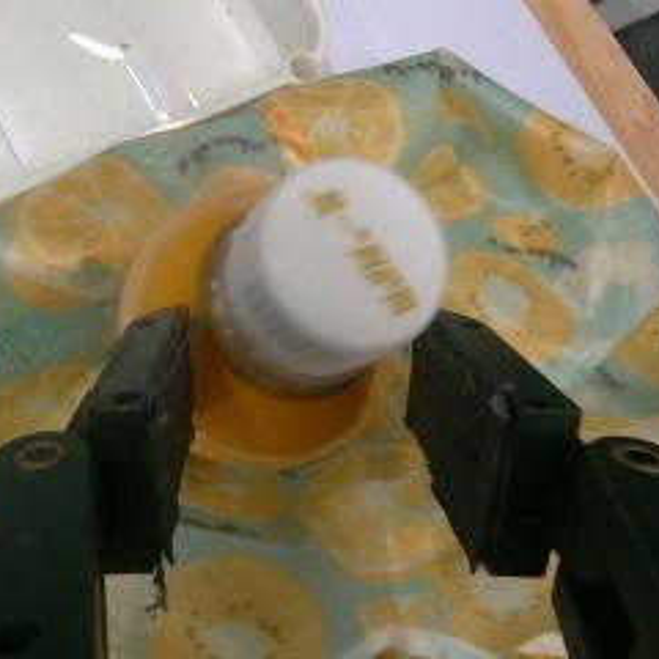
A gripper closing on the white cap at (328, 284) needs an opening of about 3.3 cm.
Between the white cap at (328, 284) and the fruit-print cloth at (319, 572), the one closer to the camera is the white cap.
